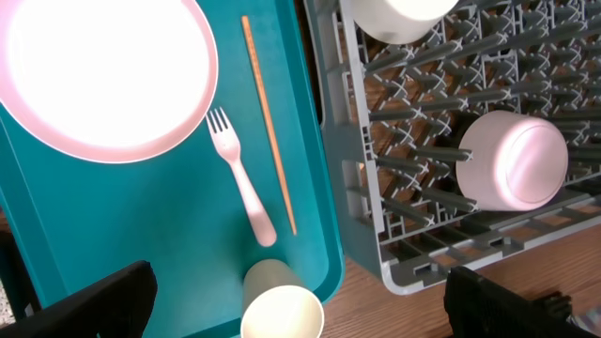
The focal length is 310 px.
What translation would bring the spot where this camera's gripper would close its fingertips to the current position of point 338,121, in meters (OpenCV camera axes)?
(0.037, -0.081, 0.204)

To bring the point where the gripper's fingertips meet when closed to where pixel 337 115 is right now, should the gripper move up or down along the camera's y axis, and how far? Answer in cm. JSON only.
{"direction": "up", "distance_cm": 8.6}

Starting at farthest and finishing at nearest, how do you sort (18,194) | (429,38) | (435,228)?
(435,228)
(429,38)
(18,194)

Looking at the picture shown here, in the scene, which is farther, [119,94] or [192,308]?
[192,308]

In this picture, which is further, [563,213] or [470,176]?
[563,213]

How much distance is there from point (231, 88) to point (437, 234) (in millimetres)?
304

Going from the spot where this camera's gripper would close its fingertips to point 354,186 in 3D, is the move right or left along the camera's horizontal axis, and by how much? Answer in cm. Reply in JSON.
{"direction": "right", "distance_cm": 5.5}

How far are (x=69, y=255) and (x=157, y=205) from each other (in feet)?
0.31

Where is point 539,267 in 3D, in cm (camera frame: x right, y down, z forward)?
(37.5, 15.4, 47.5)

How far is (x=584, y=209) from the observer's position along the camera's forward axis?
36.8cm

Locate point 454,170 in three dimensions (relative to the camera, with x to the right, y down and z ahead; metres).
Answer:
(0.184, 0.001, 0.364)

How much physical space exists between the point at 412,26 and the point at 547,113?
0.923 ft

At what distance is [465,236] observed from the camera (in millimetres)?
359

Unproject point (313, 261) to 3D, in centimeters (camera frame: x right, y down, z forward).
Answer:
(1.4, 11.2, 36.9)

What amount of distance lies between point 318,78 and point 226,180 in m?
0.14

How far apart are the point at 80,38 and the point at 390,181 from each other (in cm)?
35.6

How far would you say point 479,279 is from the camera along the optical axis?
0.265 ft

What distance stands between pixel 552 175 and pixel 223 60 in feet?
1.21

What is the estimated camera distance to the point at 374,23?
28.0cm

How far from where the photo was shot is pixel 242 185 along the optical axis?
32.6 centimetres

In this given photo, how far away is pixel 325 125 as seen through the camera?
0.32 metres

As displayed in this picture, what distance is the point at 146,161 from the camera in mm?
306

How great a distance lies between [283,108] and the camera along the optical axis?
335 millimetres

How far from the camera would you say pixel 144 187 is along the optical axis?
12.13 inches

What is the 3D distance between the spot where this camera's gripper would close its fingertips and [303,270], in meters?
0.29

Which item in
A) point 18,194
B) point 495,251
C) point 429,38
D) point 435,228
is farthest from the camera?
point 435,228
